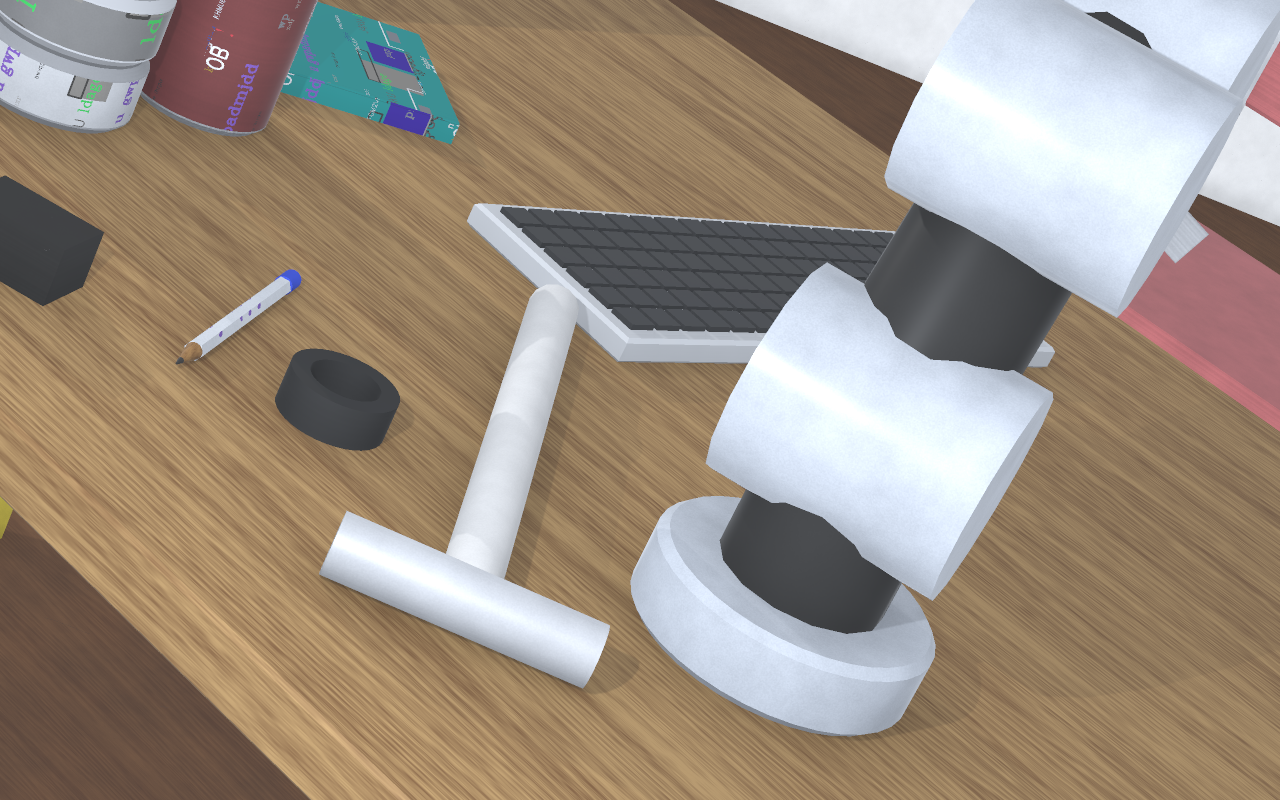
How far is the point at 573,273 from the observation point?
142.5 centimetres

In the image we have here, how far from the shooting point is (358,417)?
1184mm

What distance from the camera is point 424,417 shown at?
124.9cm

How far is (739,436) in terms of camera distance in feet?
3.70

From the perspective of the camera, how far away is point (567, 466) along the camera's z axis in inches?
49.89

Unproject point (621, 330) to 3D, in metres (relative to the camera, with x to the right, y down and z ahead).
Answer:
(-0.009, -0.034, 1.392)

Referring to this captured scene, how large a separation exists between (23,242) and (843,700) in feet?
1.27

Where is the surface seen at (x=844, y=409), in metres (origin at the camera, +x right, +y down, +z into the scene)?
(0.079, 0.004, 1.110)

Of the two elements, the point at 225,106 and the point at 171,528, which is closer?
the point at 171,528

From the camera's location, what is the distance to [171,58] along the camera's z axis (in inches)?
55.46

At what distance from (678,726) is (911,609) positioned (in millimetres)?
144

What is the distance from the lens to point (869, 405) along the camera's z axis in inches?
43.67

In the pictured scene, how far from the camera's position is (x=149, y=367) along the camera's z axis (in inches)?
46.45

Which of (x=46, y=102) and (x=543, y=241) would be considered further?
(x=543, y=241)

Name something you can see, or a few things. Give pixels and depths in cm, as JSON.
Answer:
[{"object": "pencil", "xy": [240, 316], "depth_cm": 123.8}]

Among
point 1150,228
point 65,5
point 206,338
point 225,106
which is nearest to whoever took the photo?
point 1150,228

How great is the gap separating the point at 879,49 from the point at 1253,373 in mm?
2291

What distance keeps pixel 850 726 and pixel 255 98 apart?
1.576 ft
